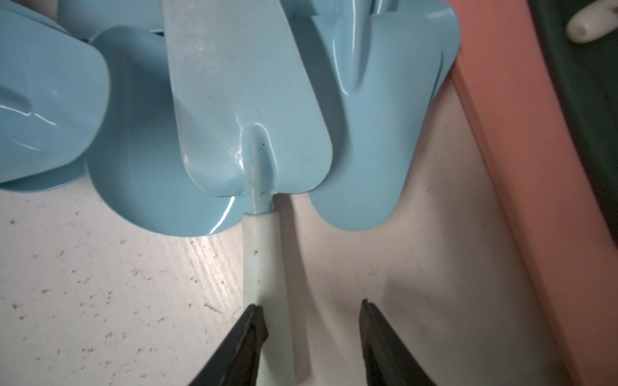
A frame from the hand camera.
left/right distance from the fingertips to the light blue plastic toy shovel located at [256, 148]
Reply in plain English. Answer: Seen from the wrist camera, the light blue plastic toy shovel located at [256, 148] is offset from the fingertips by 0.024 meters left.
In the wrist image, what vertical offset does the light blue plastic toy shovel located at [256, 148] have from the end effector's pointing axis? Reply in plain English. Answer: The gripper-frame vertical offset from the gripper line to the light blue plastic toy shovel located at [256, 148] comes out to 0.061 meters up.
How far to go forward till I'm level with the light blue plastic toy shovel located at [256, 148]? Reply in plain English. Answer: In the pointing direction, the distance still to close between the jaws and the light blue plastic toy shovel located at [256, 148] is 0.030 meters.
